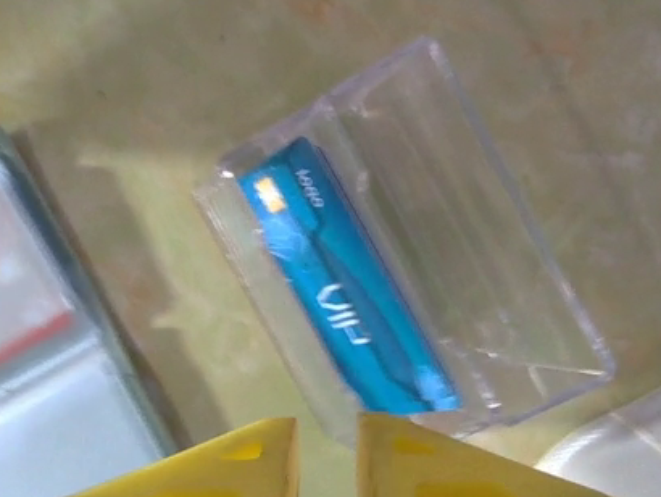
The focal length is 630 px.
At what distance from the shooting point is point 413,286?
177 millimetres

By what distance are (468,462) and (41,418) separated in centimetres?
18.7

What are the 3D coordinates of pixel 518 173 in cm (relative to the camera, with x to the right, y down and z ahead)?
(6.8, -2.7, 22.6)

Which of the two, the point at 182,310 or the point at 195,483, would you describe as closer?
the point at 195,483

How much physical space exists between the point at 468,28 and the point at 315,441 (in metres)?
0.158

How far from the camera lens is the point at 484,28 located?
221 mm

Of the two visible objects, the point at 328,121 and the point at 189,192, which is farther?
the point at 189,192

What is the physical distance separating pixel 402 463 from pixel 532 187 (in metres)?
0.171

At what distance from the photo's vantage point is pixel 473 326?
230mm

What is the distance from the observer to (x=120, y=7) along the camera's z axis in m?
0.216

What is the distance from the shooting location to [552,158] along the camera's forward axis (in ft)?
0.742

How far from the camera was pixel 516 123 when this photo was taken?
22.5cm

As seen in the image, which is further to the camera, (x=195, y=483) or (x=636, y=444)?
(x=636, y=444)

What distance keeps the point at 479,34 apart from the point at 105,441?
0.194 m

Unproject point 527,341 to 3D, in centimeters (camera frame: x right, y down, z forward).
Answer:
(7.1, 3.3, 23.1)

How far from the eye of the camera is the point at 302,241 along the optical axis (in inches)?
7.63

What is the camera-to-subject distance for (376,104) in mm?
222

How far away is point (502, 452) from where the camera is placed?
0.235 meters

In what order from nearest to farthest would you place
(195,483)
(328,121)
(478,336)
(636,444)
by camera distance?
(195,483) → (328,121) → (636,444) → (478,336)

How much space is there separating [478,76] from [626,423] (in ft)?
0.425

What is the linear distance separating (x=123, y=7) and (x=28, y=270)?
98 millimetres

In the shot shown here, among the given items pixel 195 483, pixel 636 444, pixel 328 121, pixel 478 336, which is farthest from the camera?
pixel 478 336

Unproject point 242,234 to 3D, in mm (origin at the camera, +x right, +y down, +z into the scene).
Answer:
(-31, -5, 223)
